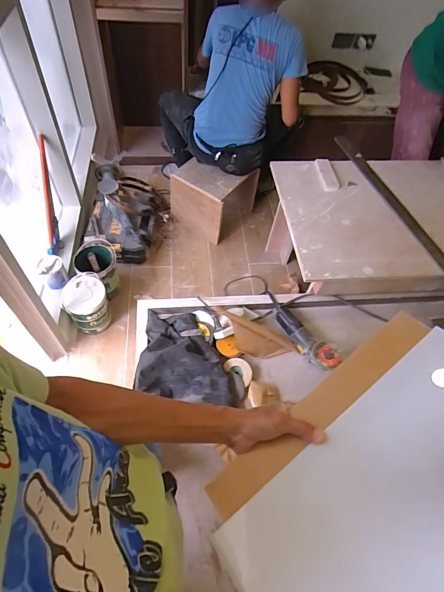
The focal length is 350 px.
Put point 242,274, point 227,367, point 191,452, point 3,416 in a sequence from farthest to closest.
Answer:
point 242,274
point 227,367
point 191,452
point 3,416

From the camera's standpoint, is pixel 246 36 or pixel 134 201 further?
pixel 134 201

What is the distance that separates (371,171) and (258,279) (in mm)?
714

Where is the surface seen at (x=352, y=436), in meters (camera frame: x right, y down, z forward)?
(0.172, 0.186, 0.482)

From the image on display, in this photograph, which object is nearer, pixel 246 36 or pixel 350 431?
pixel 350 431

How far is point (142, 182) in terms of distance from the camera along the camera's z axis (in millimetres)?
2073

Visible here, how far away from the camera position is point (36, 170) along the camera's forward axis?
1.50m

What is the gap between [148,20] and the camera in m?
1.78

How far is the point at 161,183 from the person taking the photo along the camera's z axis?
7.039 feet

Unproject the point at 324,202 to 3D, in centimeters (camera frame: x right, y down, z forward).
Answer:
(40.9, -37.7, 140.0)

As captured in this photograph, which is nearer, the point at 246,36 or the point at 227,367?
the point at 227,367

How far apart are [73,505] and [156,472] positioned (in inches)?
7.91

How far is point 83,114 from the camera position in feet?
6.83

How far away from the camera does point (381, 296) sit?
132.9 cm

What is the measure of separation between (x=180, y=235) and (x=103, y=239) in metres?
0.49

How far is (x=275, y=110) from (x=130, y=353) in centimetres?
153.0

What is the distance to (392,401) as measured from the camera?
489 mm

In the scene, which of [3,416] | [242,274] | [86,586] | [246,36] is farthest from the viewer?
[242,274]

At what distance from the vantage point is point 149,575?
0.35 m

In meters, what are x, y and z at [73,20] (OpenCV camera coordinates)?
(-0.748, -1.384, 1.656)

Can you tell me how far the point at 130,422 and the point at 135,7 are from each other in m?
2.06

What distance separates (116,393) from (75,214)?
158.5 centimetres

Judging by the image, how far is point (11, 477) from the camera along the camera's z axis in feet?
0.72
